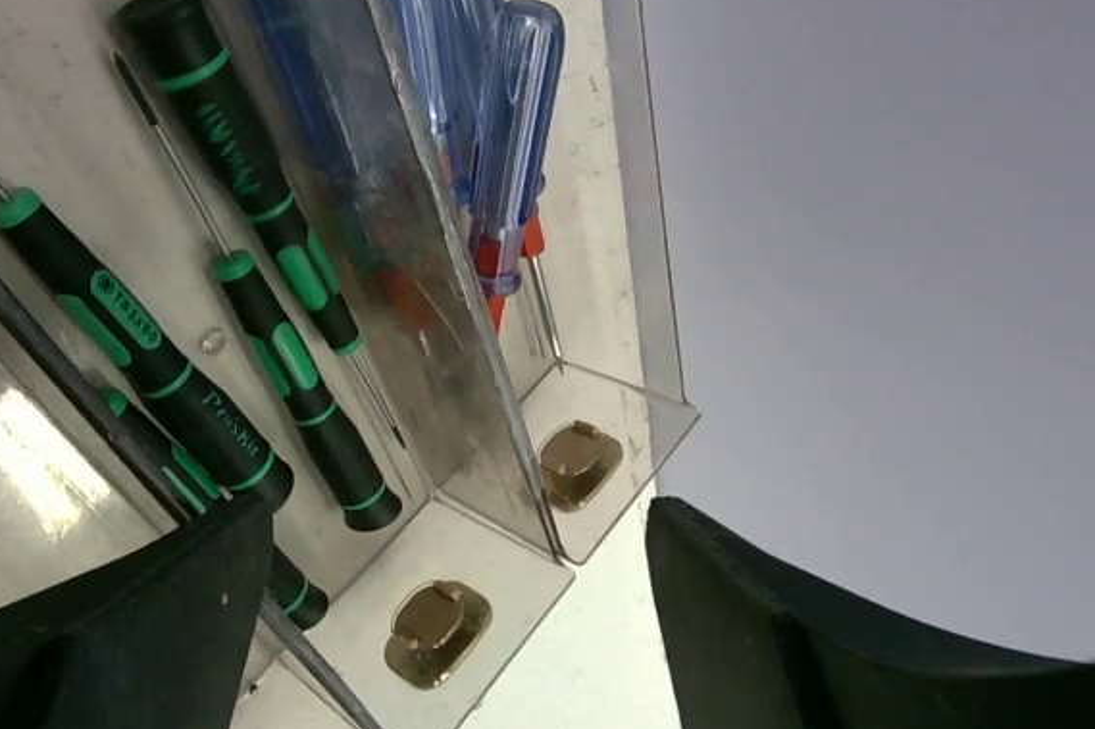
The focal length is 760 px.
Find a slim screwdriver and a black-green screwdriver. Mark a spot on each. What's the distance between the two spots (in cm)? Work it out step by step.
Slim screwdriver: at (370, 504), depth ≈ 24.2 cm
Black-green screwdriver: at (191, 406), depth ≈ 18.1 cm
Offset across the image ≈ 4.5 cm
Depth offset = 24.2 − 18.1 = 6.1 cm
Straight-line distance = √(offset across the image² + depth offset²) = √(4.5² + 6.1²) = 7.6 cm
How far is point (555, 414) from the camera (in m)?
0.300
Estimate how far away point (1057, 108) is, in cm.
19.9
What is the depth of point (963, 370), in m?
0.264
